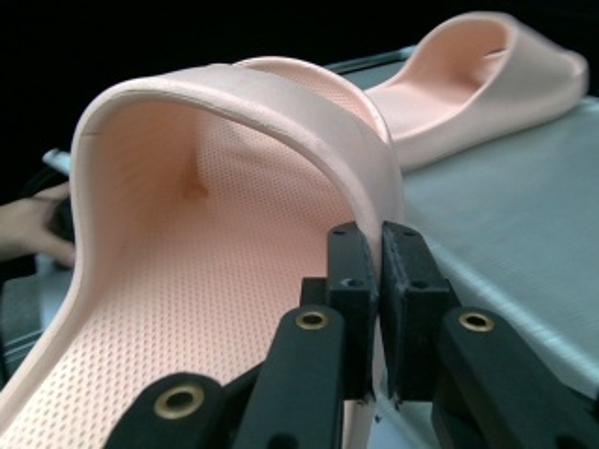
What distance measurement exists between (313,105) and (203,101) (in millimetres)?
35

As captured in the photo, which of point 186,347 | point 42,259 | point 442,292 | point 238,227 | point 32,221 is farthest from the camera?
point 42,259

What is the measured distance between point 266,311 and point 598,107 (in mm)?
364

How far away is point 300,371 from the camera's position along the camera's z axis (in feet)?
0.181

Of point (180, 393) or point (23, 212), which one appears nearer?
point (180, 393)

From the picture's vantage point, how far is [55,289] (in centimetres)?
48.3

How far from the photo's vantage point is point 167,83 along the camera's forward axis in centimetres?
10.8

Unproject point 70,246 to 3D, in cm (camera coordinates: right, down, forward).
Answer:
(-22.3, 2.1, 41.5)

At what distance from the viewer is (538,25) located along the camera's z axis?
1.290 meters

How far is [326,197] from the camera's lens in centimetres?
19.4

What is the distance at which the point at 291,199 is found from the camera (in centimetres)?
19.8

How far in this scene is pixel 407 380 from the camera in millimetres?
75

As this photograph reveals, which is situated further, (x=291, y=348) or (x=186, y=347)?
(x=186, y=347)

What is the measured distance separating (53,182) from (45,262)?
11.8 centimetres

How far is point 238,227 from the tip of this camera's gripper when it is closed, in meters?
0.099

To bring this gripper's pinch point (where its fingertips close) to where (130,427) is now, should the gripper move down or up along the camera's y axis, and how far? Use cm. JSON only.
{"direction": "down", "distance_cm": 1.8}

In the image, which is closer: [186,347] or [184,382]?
[184,382]

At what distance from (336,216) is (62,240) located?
1.088ft

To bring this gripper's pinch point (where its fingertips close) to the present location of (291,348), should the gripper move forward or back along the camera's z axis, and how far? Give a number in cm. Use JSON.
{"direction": "back", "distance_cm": 5.1}

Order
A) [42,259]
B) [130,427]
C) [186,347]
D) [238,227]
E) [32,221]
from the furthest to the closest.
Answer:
[42,259] > [32,221] > [238,227] > [186,347] > [130,427]

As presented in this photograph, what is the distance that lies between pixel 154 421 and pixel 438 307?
0.048 metres

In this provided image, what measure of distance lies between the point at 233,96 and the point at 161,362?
0.346 ft

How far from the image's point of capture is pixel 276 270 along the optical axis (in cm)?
18.8

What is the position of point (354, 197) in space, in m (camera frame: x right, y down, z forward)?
(0.014, -0.007, 0.098)

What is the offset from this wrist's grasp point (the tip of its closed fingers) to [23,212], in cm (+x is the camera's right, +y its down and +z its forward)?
(-27.8, -1.8, 29.4)

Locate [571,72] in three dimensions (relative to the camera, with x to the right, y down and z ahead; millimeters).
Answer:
(226, -127, 318)

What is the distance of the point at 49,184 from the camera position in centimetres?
45.9
